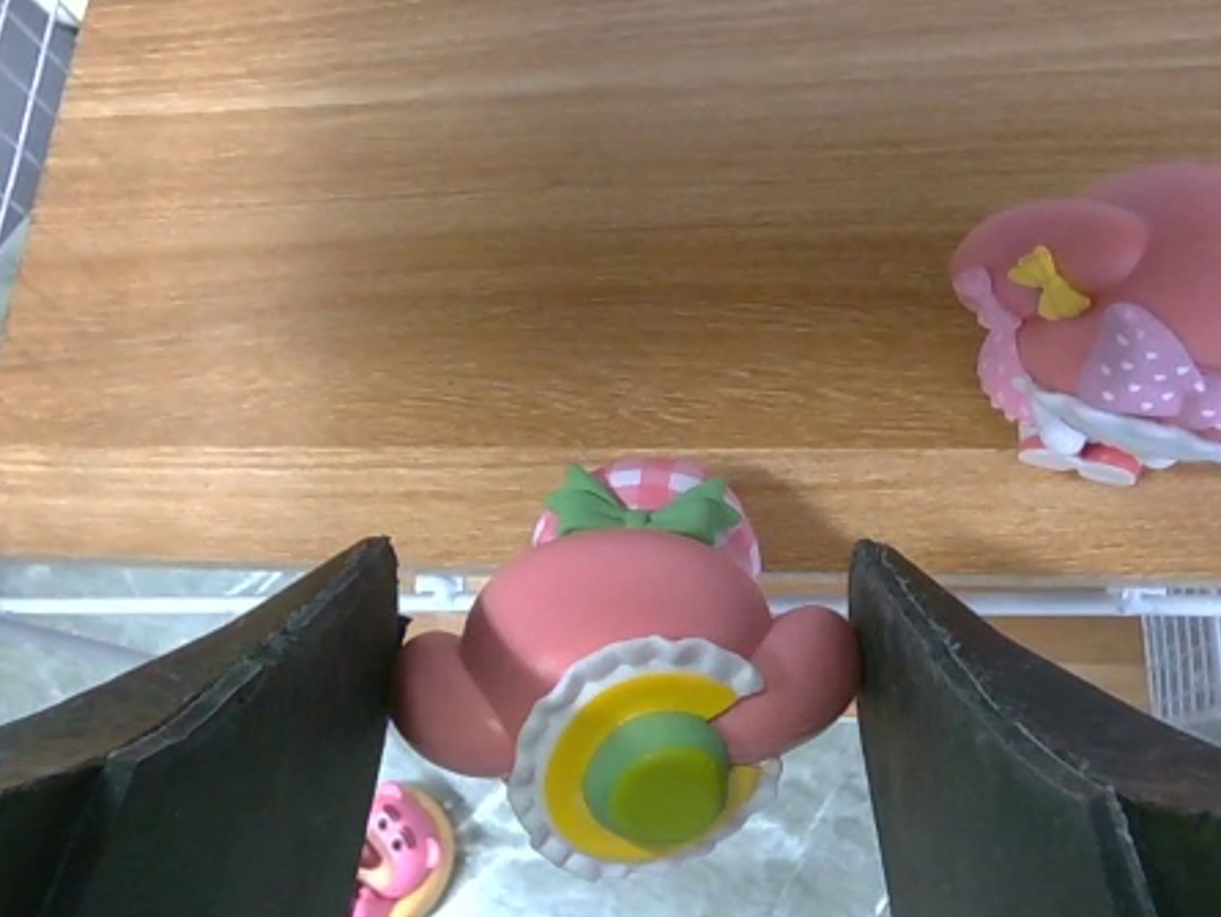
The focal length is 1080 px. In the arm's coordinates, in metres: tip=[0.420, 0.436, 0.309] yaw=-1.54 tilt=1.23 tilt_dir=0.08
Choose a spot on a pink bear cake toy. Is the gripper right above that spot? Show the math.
Pink bear cake toy: pixel (1178, 316)
Going straight down, the gripper lands at: (623, 568)
Gap right in the image ≈ 0.071 m
Gap up in the image ≈ 0.025 m
Image right, in the arm's axes = (cos(yaw), sin(yaw)) = (cos(-1.54), sin(-1.54)) = (0.031, -1.000)
Image up, in the arm's axes = (-sin(yaw), cos(yaw)) = (1.000, 0.031)
Move = gap right × image right + gap up × image up = 0.071 × (0.031, -1.000) + 0.025 × (1.000, 0.031) = (0.027, -0.070) m
New position = tip + move = (0.420, 0.436) + (0.027, -0.070) = (0.447, 0.366) m
Length of the move = √(0.027² + (-0.070)²) = 0.075 m
Lined up (within 0.02 m)? 0.075 ≥ 0.02, so no
